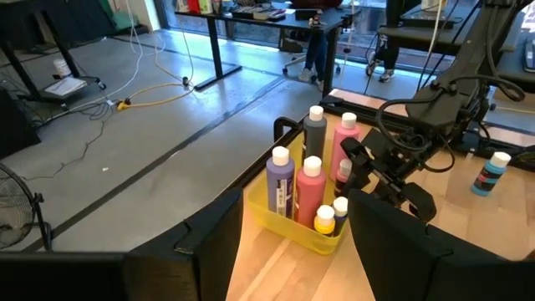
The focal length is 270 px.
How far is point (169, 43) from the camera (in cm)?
428.1
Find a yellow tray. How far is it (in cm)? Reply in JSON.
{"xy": [322, 243], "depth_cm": 45.4}
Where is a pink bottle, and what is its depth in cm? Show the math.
Position in the image: (311, 175)
Edges: (296, 190), (323, 193)
Size in the image = √((323 - 296)² + (193 - 190)²) = 27 px
Real size ≈ 4.6 cm
Distance = focal length × real size / size in the image = 270 × 4.6 / 27 = 46.0 cm
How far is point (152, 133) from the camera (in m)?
2.329
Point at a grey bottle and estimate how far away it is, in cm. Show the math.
Position in the image: (314, 122)
Edges: (303, 133), (324, 135)
Size in the image = √((324 - 303)² + (135 - 133)²) = 21 px
Real size ≈ 4.4 cm
Distance = focal length × real size / size in the image = 270 × 4.4 / 21 = 56.6 cm
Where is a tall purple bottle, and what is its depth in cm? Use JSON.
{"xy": [279, 165], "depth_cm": 45.7}
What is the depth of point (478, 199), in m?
0.569
